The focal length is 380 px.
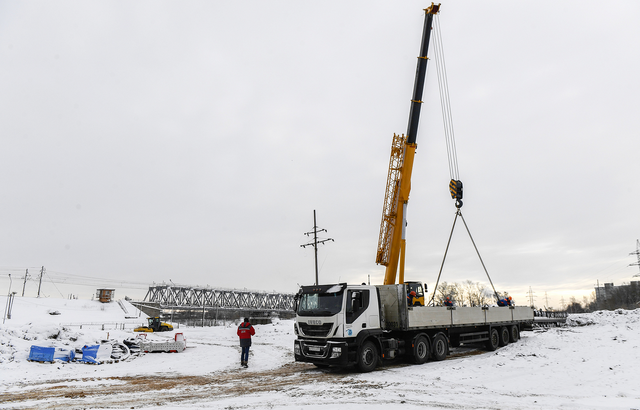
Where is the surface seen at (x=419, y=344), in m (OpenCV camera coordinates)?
(3.81, 5.33, 14.47)

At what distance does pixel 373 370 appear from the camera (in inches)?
523

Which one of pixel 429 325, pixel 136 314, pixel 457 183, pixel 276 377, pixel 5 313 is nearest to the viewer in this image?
pixel 276 377

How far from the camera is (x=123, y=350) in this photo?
18719 mm

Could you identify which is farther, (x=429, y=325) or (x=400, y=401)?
(x=429, y=325)

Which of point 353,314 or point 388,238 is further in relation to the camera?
point 388,238

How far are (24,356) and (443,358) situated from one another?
17.1 metres

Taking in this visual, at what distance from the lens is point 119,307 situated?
67.1m

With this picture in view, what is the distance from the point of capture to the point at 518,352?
15438mm

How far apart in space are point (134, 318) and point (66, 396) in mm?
57056

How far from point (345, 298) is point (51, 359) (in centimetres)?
1245

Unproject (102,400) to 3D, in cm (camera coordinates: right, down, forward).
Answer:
(-533, 479, 928)

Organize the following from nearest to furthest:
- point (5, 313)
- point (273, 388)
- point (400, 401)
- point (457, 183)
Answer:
point (400, 401), point (273, 388), point (457, 183), point (5, 313)

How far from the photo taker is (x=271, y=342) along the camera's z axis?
27594 millimetres

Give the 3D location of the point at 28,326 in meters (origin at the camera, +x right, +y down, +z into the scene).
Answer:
(-14.03, 5.85, 18.20)

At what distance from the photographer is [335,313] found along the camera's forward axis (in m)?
12.5

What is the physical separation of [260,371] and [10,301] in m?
51.4

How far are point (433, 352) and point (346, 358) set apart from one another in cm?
468

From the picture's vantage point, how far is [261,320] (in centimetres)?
5103

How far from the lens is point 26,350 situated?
15.9 metres

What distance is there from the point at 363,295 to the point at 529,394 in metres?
5.65

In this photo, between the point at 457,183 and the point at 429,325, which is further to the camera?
the point at 457,183

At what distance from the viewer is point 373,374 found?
1249 centimetres
